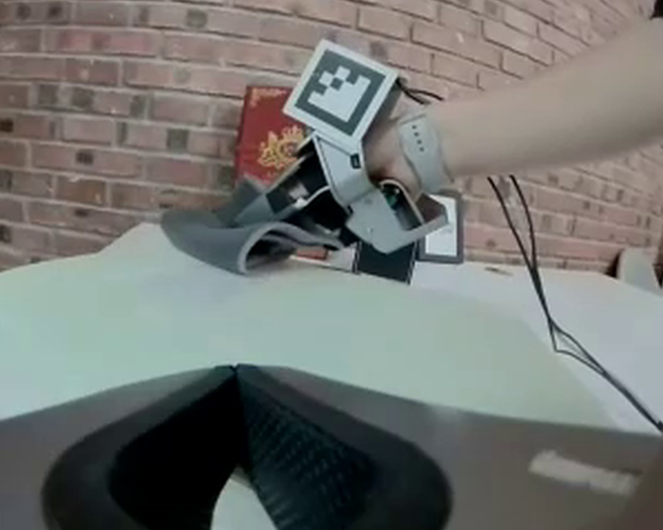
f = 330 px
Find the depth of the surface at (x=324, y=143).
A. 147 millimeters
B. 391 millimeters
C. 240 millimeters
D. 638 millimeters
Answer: C
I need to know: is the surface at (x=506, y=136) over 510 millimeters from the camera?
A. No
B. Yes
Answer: A
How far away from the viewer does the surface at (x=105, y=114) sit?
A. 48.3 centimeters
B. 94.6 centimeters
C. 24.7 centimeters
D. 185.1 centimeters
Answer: A
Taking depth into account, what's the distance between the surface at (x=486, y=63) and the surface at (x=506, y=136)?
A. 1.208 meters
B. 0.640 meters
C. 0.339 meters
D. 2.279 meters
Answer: B
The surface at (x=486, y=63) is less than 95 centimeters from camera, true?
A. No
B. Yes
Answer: B
